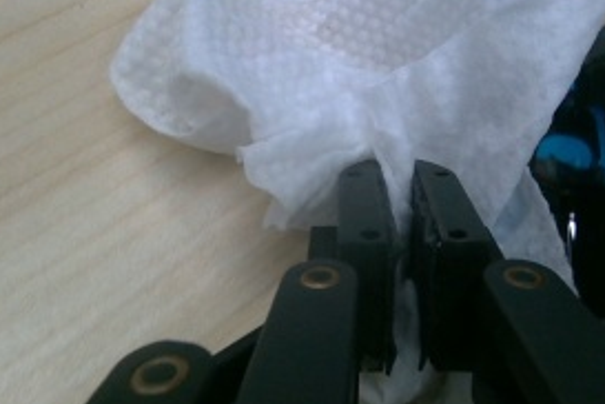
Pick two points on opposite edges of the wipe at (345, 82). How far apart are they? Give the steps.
Actual span ≈ 8.4 cm
Edge pixels: (124, 41), (547, 120)
Apparent span = √((547 − 124)² + (120 − 41)²) = 430 px
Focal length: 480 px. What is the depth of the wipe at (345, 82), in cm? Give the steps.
Distance = focal length × actual span ÷ apparent span = 480 × 8.4 ÷ 430 = 9.4 cm
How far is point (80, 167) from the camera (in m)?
0.104
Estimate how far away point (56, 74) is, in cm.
10.9
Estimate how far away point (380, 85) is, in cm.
9.6
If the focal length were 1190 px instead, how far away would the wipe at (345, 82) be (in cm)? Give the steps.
Distance = focal length × actual span ÷ apparent span = 1190 × 8.4 ÷ 430 = 23.2 cm
